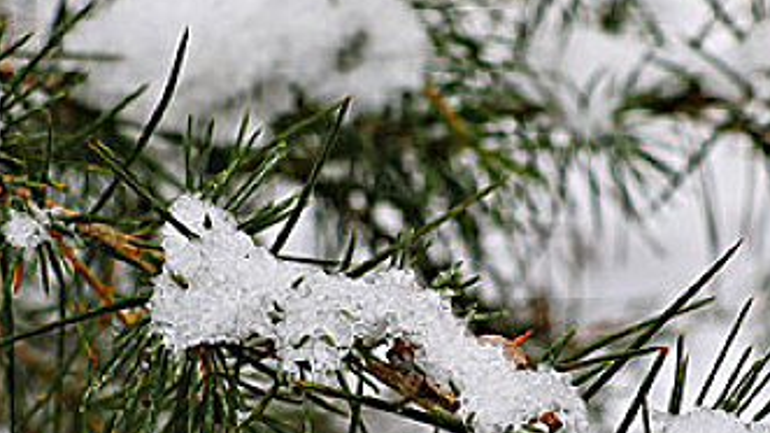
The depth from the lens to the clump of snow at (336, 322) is 349 mm.
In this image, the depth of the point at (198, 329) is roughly 352 mm.
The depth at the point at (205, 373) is 370 mm.
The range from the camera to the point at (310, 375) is 354 mm.
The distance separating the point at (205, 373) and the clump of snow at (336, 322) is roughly 37 mm.
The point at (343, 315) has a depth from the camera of 350 mm.
